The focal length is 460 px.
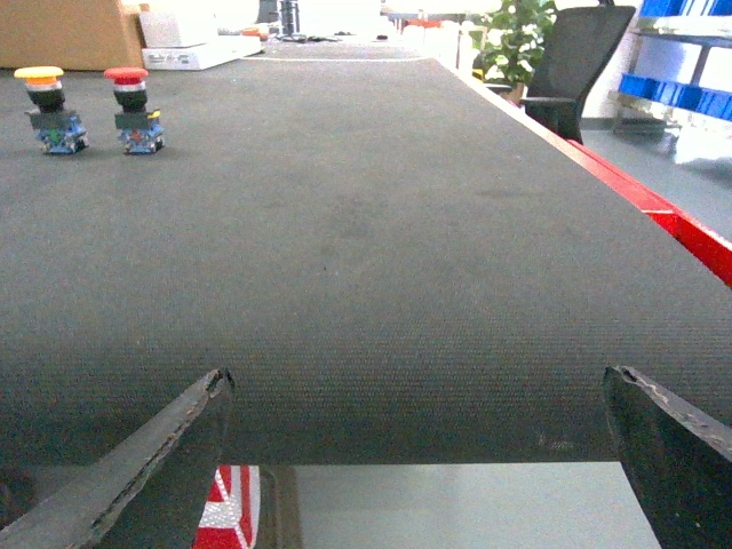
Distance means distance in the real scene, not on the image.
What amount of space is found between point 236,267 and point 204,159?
232mm

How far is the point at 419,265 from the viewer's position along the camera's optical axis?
28.1 cm

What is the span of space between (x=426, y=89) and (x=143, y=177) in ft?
2.064

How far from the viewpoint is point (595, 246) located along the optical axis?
30.5cm

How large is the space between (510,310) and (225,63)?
128.5cm

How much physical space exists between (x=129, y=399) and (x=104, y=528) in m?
0.164

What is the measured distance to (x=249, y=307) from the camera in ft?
0.798

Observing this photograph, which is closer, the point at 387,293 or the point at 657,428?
the point at 657,428

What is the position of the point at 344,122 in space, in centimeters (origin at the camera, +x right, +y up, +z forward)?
(-3.9, 22.0, 62.4)

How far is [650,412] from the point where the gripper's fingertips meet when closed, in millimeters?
45

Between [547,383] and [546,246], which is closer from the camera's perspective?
[547,383]

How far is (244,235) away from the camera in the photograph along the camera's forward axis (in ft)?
1.025

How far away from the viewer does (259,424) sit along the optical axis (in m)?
0.212

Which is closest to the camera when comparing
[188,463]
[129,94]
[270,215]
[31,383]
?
[188,463]

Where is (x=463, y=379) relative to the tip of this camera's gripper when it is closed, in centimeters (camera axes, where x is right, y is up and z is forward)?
(3.3, -2.2, 11.6)

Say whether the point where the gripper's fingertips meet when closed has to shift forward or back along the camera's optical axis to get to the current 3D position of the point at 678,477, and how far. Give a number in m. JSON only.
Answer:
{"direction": "back", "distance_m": 0.022}

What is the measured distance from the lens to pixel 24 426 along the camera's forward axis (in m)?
0.210

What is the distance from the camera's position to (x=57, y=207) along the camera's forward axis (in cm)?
34.7

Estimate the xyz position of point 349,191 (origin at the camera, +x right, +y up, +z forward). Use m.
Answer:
(-0.021, 0.079, 0.388)

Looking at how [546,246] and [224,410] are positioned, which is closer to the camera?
[224,410]

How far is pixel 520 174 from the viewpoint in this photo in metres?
0.439

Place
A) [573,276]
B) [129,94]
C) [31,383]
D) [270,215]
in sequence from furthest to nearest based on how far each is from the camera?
[129,94] → [270,215] → [573,276] → [31,383]

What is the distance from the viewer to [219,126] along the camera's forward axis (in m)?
0.592

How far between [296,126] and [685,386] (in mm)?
525

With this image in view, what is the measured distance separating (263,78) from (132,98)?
0.624m

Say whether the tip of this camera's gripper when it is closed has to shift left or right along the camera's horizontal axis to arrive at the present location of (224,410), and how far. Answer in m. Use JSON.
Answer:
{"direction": "left", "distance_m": 0.041}

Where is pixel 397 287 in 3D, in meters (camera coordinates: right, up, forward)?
(0.013, -0.002, 0.259)
